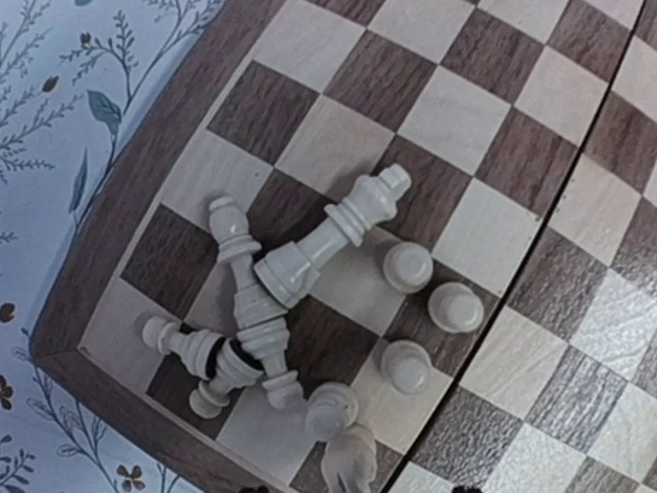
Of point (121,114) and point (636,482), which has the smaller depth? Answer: point (636,482)
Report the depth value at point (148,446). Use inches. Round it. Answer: 6
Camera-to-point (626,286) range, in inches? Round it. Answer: 6
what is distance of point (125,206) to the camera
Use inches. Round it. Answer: 7
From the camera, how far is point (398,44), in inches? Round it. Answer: 6
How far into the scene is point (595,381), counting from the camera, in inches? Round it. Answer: 6
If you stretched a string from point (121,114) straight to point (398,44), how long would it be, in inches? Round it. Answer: 5
